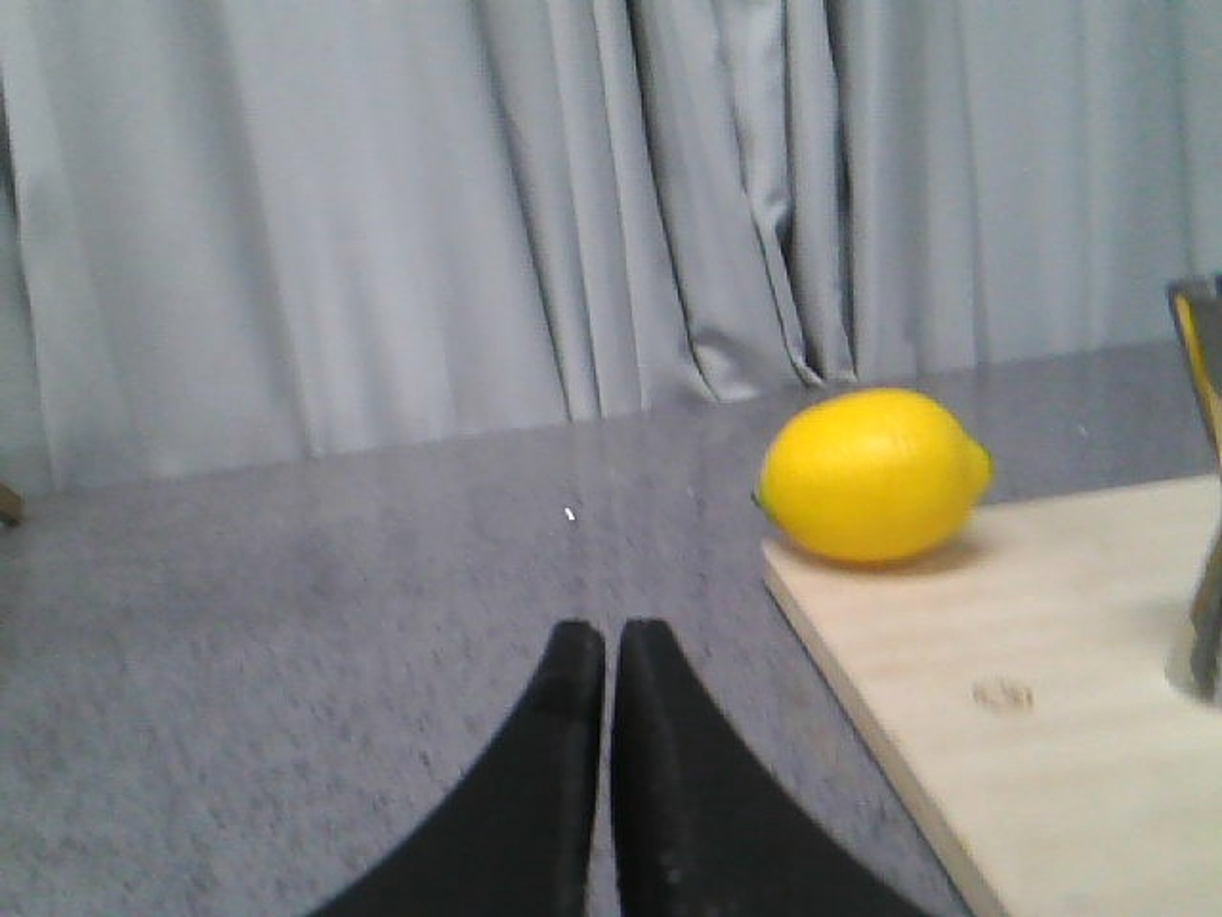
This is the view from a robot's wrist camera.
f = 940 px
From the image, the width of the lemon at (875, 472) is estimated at 7.6cm.
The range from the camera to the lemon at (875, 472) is 35.2cm.
